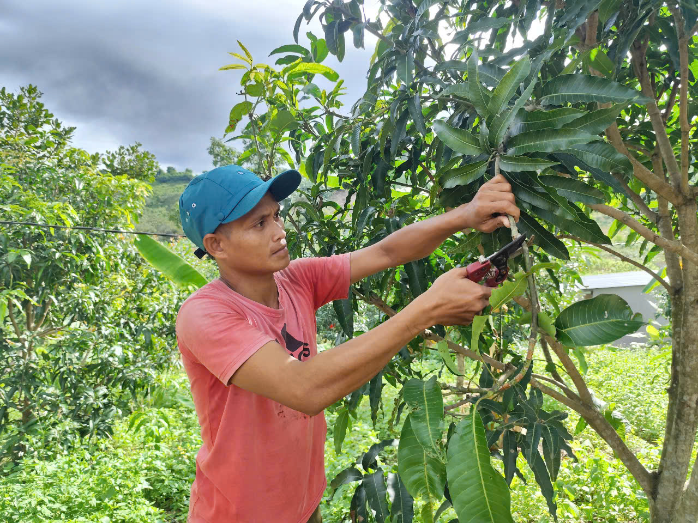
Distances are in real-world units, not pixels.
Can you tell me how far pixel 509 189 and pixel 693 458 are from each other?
2883 mm

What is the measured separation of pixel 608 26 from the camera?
3.49 ft

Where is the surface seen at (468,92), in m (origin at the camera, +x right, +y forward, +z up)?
(0.23, 0.92, 0.32)

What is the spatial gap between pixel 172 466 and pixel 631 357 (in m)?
5.50

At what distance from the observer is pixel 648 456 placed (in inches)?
121

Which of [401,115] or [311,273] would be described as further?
[311,273]

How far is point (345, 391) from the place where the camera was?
2.74 ft

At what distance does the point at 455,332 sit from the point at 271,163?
0.89m

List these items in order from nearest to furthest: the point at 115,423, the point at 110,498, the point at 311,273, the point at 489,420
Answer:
the point at 489,420 → the point at 311,273 → the point at 110,498 → the point at 115,423

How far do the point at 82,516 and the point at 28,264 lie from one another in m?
1.45

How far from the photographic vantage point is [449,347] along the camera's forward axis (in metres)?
1.52

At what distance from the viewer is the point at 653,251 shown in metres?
1.78

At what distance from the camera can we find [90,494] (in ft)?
9.04

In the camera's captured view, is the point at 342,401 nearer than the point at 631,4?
No

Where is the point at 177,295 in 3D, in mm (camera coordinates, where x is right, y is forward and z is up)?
(-1461, 4090, -286)

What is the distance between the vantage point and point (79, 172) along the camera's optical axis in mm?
3910

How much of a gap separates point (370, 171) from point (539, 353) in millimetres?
5236

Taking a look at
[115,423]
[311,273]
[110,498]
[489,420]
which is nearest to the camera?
[489,420]

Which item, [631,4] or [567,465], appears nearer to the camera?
[631,4]

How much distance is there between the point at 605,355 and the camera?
6297mm

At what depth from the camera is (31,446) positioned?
312cm

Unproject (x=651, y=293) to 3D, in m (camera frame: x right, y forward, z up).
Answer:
(5.27, 8.35, -0.55)

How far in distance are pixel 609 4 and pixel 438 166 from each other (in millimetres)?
481
